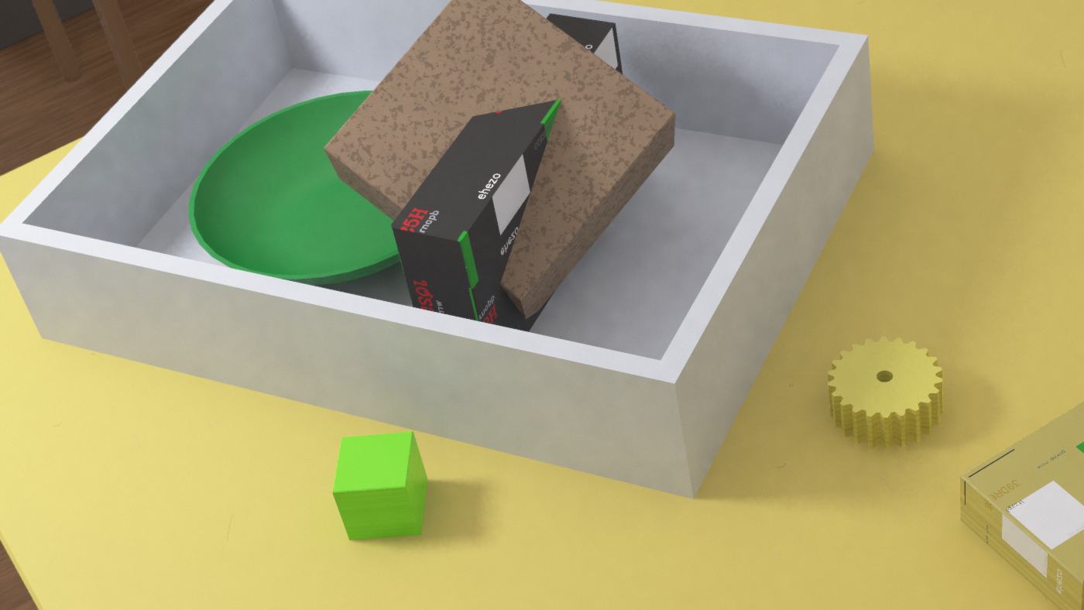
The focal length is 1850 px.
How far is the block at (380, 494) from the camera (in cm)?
86.1
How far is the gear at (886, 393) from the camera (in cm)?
82.8
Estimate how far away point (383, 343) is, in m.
0.860
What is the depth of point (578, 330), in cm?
92.6
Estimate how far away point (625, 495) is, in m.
0.845
